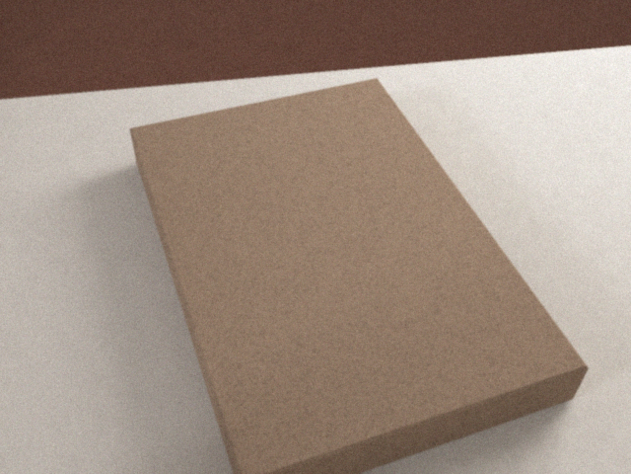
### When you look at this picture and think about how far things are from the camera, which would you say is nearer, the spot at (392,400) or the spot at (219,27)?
The spot at (392,400)

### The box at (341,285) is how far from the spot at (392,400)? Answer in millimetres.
Around 46 millimeters

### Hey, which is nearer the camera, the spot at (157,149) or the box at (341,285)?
The box at (341,285)

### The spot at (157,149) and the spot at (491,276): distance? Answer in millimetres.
Around 141 millimeters

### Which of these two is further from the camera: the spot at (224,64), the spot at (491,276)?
The spot at (224,64)

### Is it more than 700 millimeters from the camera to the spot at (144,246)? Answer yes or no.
No

